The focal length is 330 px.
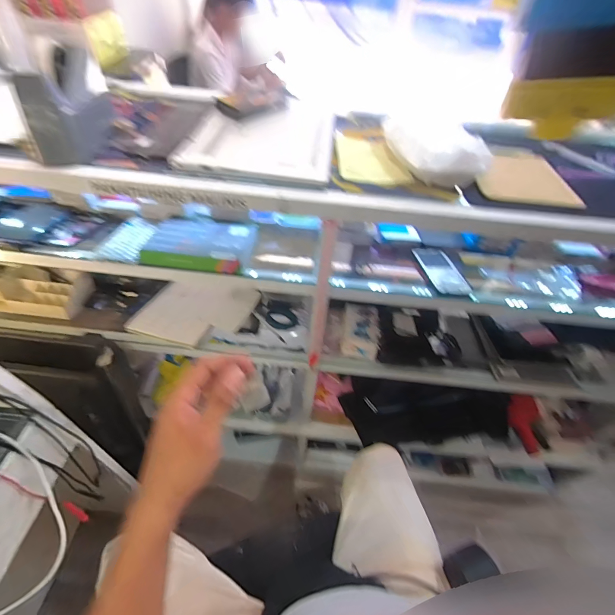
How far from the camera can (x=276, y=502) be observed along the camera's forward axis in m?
1.13

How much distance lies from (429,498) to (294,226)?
39.30 inches

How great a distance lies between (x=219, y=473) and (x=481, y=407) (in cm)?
84.9

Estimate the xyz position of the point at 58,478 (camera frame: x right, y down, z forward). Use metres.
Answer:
(-0.416, 0.285, 0.558)

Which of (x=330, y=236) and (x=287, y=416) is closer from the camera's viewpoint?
(x=330, y=236)

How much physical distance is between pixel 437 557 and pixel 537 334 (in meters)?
0.54

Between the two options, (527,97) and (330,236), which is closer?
(527,97)

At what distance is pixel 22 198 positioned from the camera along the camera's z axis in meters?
0.72

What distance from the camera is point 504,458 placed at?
94.2 cm

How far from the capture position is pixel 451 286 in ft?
2.06

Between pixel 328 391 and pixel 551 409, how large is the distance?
63.9cm

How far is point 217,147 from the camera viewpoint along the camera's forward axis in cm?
48.1

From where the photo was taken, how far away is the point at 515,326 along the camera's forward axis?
2.726 feet

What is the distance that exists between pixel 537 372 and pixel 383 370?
0.40m

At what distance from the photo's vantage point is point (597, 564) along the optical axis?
96.6cm

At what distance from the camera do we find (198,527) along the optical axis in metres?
0.98

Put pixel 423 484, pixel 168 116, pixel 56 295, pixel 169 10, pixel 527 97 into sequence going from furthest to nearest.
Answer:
pixel 169 10, pixel 423 484, pixel 56 295, pixel 168 116, pixel 527 97

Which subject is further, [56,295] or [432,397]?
[432,397]

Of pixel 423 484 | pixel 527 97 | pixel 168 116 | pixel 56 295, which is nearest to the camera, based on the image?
pixel 527 97

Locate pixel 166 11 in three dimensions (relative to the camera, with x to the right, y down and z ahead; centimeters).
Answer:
(-71.5, -149.9, 169.4)

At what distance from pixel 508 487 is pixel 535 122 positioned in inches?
47.03

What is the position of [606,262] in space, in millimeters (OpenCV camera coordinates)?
(633, -96, 708)

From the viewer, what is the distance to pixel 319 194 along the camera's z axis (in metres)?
0.45
